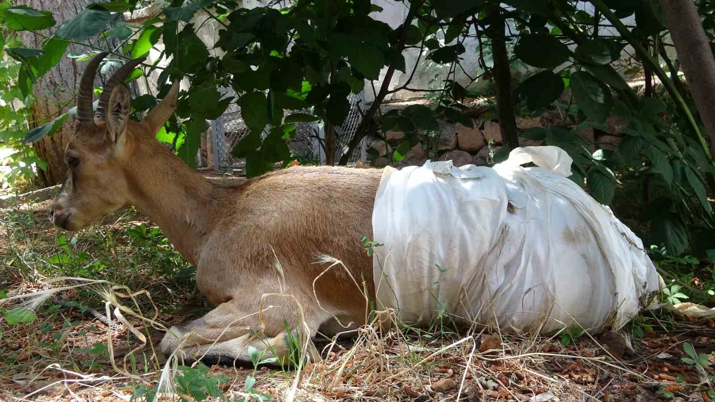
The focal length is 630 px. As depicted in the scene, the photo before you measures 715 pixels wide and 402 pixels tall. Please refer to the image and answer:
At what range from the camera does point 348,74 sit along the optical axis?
498 centimetres

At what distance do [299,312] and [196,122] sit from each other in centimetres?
162

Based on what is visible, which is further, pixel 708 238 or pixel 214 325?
pixel 708 238

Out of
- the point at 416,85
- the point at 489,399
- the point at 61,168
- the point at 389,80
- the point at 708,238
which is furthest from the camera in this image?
the point at 416,85

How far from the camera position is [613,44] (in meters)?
4.01

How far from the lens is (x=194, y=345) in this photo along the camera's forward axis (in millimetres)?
3330

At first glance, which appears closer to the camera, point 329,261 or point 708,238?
point 329,261

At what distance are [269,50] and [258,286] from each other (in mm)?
1586

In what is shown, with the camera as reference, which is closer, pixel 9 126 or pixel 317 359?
pixel 317 359

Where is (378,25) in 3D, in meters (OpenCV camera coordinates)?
(0.15, -1.24, 4.45)

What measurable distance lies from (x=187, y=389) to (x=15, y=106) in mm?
8295

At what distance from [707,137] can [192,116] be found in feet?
12.6

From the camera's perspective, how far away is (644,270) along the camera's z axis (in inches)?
136

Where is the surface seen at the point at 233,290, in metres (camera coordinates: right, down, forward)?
(-0.69, 0.50, 3.50)

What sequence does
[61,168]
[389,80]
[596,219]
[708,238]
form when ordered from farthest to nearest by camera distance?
[61,168]
[389,80]
[708,238]
[596,219]

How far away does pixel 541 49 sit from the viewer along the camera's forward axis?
12.4 ft

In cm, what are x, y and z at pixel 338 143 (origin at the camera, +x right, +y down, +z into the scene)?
(-25, -77, 837)

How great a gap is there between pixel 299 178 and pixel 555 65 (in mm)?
1682

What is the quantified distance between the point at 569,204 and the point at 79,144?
294cm

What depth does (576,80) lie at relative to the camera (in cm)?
369

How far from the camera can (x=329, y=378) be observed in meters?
2.76

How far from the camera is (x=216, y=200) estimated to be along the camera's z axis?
387 centimetres

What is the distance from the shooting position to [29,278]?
4.57 metres
